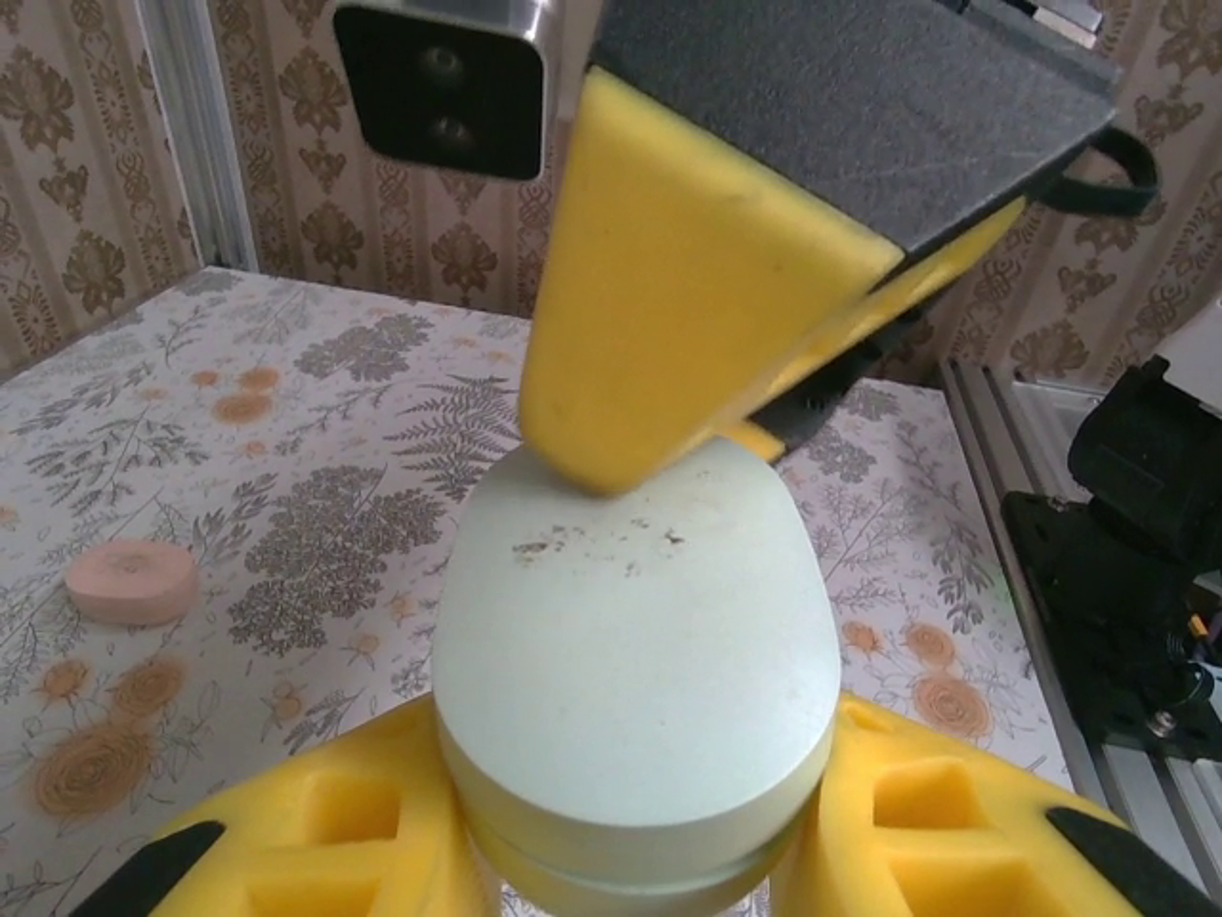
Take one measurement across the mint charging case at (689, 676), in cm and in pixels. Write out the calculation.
Physical size ≈ 3.7 cm
Endpoints: (434, 687), (840, 671)
Size in pixels = sqrt((840 - 434)^2 + (687 - 671)^2) = 406 px
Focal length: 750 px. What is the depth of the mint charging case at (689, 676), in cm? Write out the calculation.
Depth = focal length * physical size / size in pixels = 750 * 3.7 / 406 = 6.8 cm
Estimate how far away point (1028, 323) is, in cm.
66.4
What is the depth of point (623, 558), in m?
0.078
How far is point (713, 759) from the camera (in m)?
0.063
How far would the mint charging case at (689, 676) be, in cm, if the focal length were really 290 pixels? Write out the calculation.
Depth = focal length * physical size / size in pixels = 290 * 3.7 / 406 = 2.6 cm
